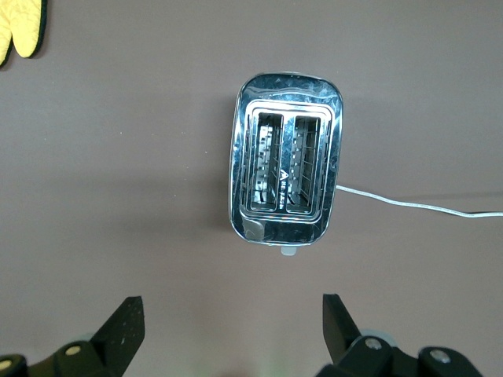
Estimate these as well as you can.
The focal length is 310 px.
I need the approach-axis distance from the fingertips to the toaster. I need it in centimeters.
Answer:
For the fingertips to be even with the toaster, the arm must advance 27.9 centimetres.
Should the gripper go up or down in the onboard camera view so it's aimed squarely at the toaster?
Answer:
The gripper, to aim squarely at the toaster, must move in the image up.
